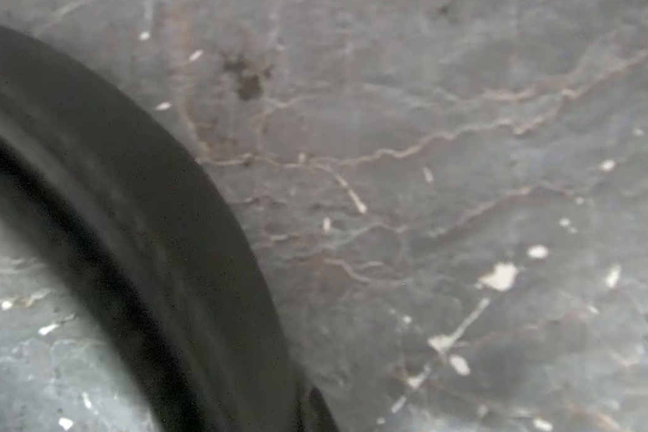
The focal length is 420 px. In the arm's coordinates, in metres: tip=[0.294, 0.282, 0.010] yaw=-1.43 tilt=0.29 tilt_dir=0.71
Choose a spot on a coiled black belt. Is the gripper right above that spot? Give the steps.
Coiled black belt: pixel (234, 395)
Spot straight below the gripper: (272, 402)
Gap right in the image ≈ -0.001 m
Gap up in the image ≈ 0.028 m
Image right, in the arm's axes = (cos(yaw), sin(yaw)) = (cos(-1.43), sin(-1.43)) = (0.140, -0.990)
Image up, in the arm's axes = (-sin(yaw), cos(yaw)) = (0.990, 0.140)
Move = gap right · image right + gap up · image up = -0.001 · (0.140, -0.990) + 0.028 · (0.990, 0.140) = (0.028, 0.005) m
New position = tip + move = (0.294, 0.282) + (0.028, 0.005) = (0.322, 0.287) m
Length of the move = √(0.028² + 0.005²) = 0.028 m
Lined up (within 0.02 m)? 0.028 ≥ 0.02, so no
